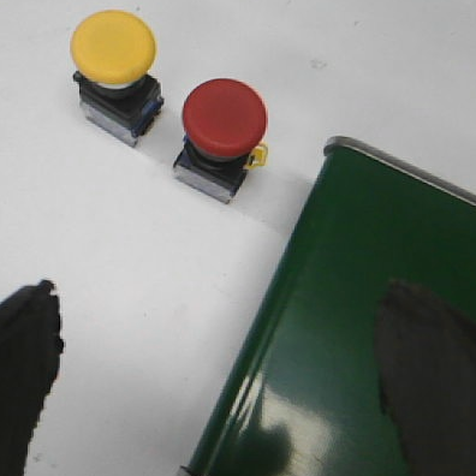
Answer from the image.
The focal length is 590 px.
Up or down, and how much, to bring the fingers in line with the red button at (224, 112) in the wrist camera picture (m)? Number only. Use signs: + is up. Answer: 0.011
I want to know how far the red button at (224, 112) is from the camera. Answer in m. Number only. Answer: 0.265
tcp to the yellow button at (112, 45) along the approach axis, how far
Answer in m. Number only. Answer: 0.180
up/down in my cam frame to face the yellow button at (112, 45) Answer: up
need to line the fingers up with the yellow button at (112, 45), which way, left or right? Answer: left
